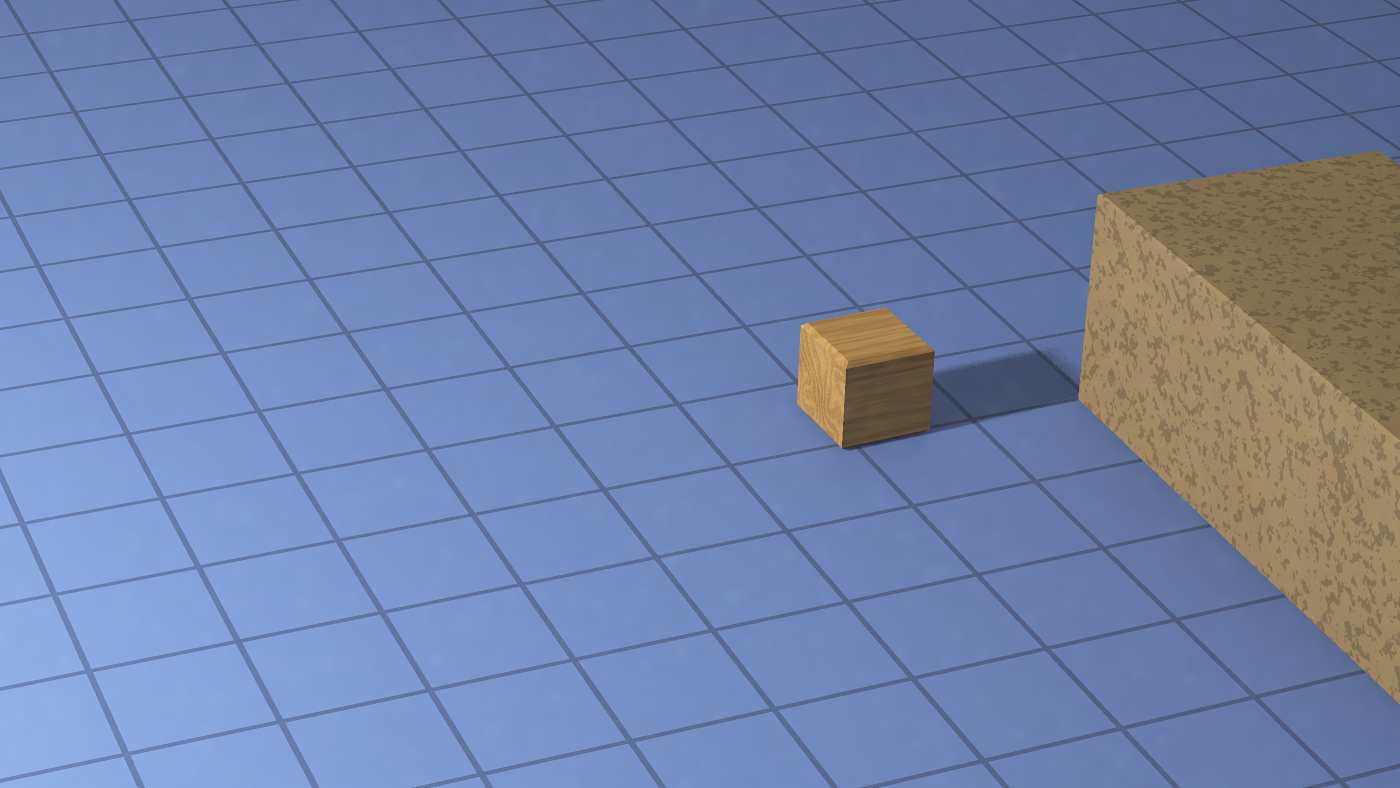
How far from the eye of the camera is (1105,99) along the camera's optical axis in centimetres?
108.3

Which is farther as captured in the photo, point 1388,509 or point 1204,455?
point 1204,455

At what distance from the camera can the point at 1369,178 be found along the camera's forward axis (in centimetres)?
87.1

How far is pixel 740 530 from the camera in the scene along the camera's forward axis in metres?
0.822

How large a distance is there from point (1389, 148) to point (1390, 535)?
0.333m

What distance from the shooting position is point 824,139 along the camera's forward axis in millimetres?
1047

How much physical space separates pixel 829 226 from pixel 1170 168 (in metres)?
0.126

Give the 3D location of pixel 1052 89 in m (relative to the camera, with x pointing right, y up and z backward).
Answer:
(0.123, 0.106, -1.090)

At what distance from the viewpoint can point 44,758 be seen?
0.724 meters

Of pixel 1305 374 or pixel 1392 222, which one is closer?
pixel 1305 374

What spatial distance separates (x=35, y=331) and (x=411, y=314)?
0.360 ft

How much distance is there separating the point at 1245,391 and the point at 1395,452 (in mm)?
67

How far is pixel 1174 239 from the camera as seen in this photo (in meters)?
0.833

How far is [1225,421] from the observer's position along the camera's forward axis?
0.812 m

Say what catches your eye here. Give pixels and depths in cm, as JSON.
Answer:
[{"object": "cube", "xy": [865, 377], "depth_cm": 85.1}]

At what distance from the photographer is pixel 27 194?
993 millimetres

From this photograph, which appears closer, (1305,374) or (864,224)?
(1305,374)

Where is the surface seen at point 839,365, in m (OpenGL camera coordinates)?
(0.038, 0.008, -0.850)
